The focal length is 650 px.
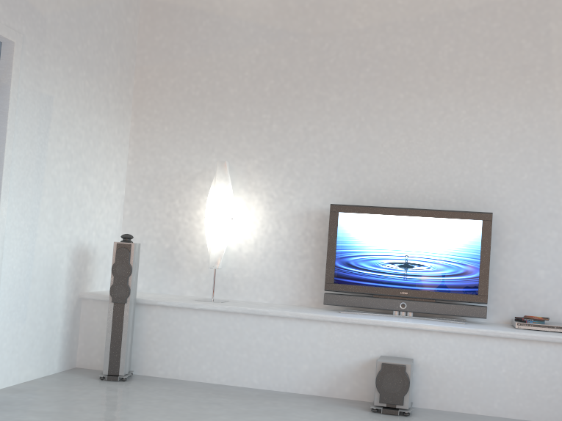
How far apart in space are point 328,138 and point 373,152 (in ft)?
1.40

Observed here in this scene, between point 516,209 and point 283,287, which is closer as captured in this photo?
point 516,209

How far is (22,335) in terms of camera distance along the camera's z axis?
16.3ft

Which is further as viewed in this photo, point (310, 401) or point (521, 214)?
point (521, 214)

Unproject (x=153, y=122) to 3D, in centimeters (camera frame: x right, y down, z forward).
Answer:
(-123, -85, 636)

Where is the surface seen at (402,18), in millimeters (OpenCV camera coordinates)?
(1087, -1719, 5827)

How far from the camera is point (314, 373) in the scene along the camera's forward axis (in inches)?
204

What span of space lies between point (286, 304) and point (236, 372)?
2.75 feet

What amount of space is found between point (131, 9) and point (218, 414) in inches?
155

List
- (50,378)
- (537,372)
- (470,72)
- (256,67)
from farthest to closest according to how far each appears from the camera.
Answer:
1. (256,67)
2. (470,72)
3. (50,378)
4. (537,372)

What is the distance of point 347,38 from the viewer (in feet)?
19.5

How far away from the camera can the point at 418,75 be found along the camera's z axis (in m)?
5.75

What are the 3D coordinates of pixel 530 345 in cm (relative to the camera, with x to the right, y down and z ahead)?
(187, 102, 478)

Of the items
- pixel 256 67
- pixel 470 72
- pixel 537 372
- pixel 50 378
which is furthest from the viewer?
pixel 256 67

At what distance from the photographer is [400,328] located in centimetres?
503

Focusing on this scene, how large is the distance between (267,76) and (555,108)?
2.56m

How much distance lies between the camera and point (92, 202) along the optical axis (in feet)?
19.1

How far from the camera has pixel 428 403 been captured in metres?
4.94

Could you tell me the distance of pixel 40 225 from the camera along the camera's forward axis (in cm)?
512

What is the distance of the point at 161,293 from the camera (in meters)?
6.18

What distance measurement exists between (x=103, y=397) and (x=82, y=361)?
1087 millimetres

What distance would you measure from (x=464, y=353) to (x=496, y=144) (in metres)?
1.84

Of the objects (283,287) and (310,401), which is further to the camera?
(283,287)
